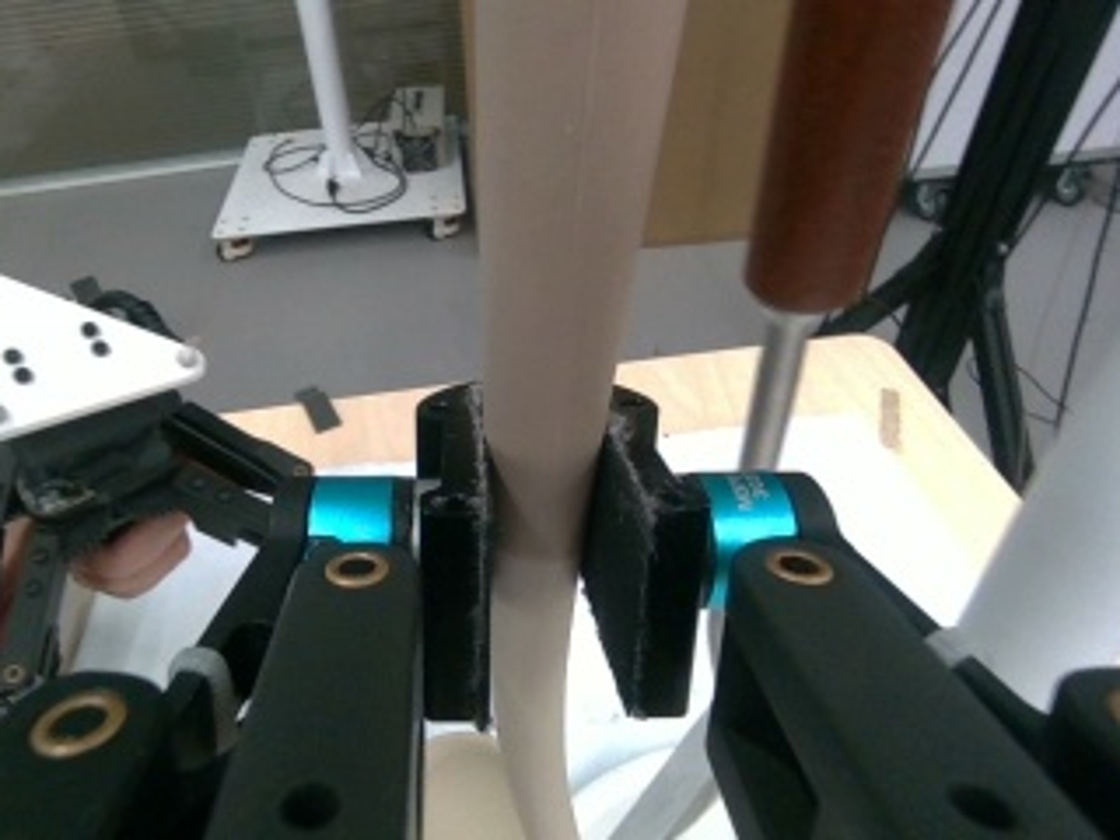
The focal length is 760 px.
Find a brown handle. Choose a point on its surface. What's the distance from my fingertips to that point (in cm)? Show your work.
Where the fingertips would meet: pixel (512, 463), depth: about 11.2 cm
Brown handle: pixel (862, 43), depth: about 8.7 cm
Ahead = object depth - fingertip depth = 8.7 - 11.2 = -2.5 cm
Right of the fingertips: about 3.9 cm
Down from the fingertips: about -5.0 cm
Total distance = sqrt(ahead^2 + right^2 + down^2) = sqrt((-2.5)^2 + 3.9^2 + (-5.0)^2) = 6.8 cm
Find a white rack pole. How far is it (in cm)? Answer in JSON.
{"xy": [1093, 561], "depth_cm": 9.6}
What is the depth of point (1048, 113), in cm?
106.4
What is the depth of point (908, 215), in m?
1.928
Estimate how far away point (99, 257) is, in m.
2.119
